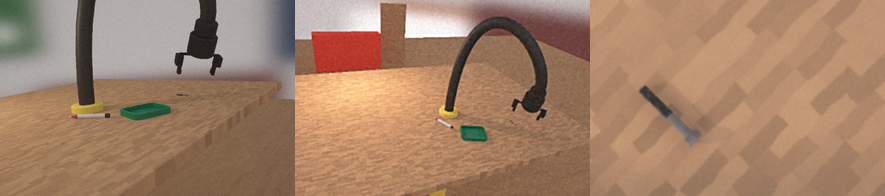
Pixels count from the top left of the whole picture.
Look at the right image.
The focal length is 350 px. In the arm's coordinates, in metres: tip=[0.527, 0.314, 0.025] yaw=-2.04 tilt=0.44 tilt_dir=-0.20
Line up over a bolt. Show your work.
Bolt: at (671, 116)
Going straight down, the gripper lands at: (753, 143)
Gap right in the picture ≈ -0.041 m
Gap up in the picture ≈ 0.014 m
Picture right, in the arm's axes = (cos(yaw), sin(yaw)) = (cos(-2.04), sin(-2.04)) = (-0.452, -0.892)
Picture up, in the arm's axes = (-sin(yaw), cos(yaw)) = (0.892, -0.452)
Move = gap right × picture right + gap up × picture up = -0.041 × (-0.452, -0.892) + 0.014 × (0.892, -0.452) = (0.031, 0.030) m
New position = tip + move = (0.527, 0.314) + (0.031, 0.030) = (0.558, 0.344) m
Distance to move = √(0.031² + 0.030²) = 0.043 m
Lined up before moving (within 0.02 m)? 0.043 ≥ 0.02, so no
